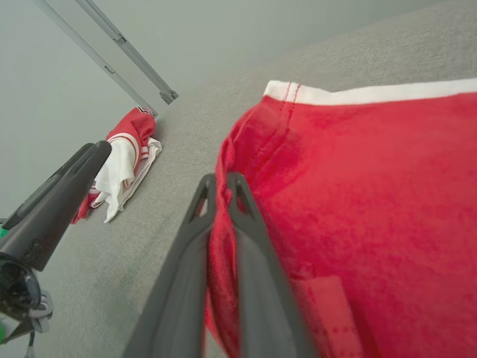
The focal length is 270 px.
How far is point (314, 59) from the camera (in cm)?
31.8
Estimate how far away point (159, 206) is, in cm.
30.2
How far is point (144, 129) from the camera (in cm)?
41.8
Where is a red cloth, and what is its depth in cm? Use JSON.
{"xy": [135, 128], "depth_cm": 41.6}
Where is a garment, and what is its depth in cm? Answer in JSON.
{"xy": [123, 172], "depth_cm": 34.4}
